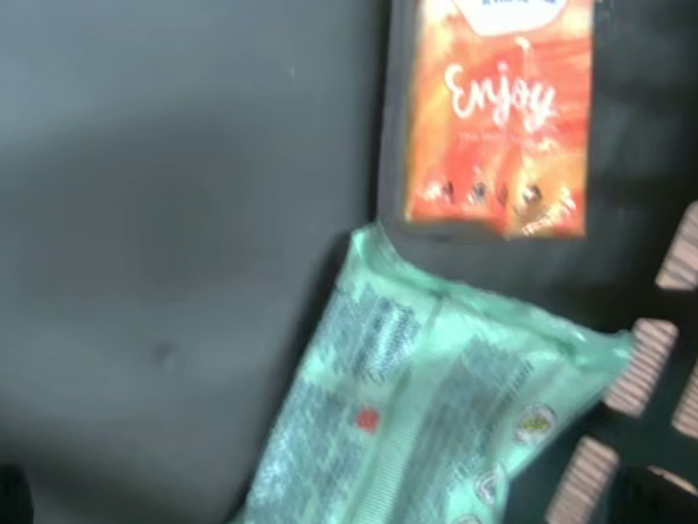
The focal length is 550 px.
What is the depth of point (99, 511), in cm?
15.8
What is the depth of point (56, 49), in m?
0.153
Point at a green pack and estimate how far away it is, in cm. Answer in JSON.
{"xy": [400, 434], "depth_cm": 13.7}
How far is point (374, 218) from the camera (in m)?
0.159
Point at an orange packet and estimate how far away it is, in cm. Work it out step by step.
Location: (496, 111)
Opposite edges: (411, 112), (588, 120)
Size in pixels = √((588 − 411)² + (120 − 112)²) = 177 px
Physical size ≈ 4.6 cm
Distance from the camera = focal length × physical size / size in pixels = 550 × 4.6 / 177 = 14.3 cm
